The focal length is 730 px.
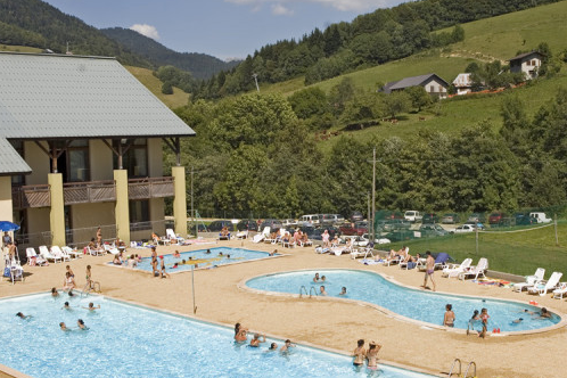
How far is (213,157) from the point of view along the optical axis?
212 feet

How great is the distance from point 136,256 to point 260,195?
19971 mm

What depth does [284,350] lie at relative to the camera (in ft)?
64.2

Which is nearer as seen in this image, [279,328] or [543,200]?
[279,328]

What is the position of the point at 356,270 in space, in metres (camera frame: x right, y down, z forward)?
(3.14, 3.48, 31.07)

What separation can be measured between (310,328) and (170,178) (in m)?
22.4

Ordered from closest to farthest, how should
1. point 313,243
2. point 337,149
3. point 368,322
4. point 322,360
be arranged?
point 322,360 → point 368,322 → point 313,243 → point 337,149

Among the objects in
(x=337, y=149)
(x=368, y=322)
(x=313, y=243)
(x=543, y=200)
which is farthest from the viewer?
(x=337, y=149)

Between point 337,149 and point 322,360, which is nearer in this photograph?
point 322,360

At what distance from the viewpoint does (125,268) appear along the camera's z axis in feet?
108

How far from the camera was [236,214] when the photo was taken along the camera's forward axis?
56831mm

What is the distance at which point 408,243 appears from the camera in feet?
115

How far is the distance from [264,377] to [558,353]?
753 centimetres

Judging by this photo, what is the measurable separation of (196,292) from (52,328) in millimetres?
5272

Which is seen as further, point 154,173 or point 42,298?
point 154,173

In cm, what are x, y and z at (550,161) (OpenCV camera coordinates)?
(1875, -197, 5020)

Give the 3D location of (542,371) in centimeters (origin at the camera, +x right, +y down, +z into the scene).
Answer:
(606, 428, 1668)

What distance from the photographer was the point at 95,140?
132 feet

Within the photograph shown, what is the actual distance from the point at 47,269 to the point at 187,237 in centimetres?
1013

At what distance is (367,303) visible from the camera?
2492 cm

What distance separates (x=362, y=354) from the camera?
18095 millimetres

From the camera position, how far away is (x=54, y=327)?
24.8 meters

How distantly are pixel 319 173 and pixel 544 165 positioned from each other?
16.0 meters
